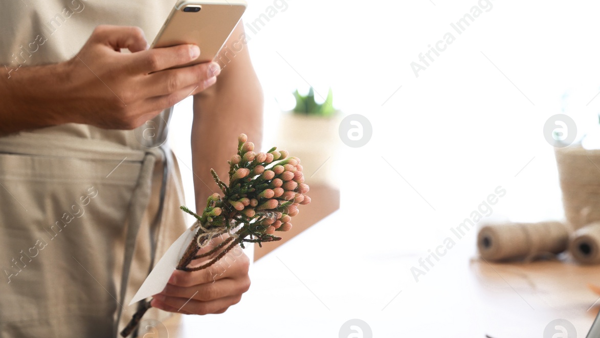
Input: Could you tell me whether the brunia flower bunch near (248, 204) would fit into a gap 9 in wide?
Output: yep
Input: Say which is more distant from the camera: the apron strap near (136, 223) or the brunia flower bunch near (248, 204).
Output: The apron strap is deeper.
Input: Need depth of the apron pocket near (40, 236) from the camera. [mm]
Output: Its depth is about 1457 mm.
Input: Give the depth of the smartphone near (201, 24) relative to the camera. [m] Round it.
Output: Looks like 1.22 m.
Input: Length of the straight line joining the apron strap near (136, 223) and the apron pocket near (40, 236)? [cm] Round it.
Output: It's about 14 cm.
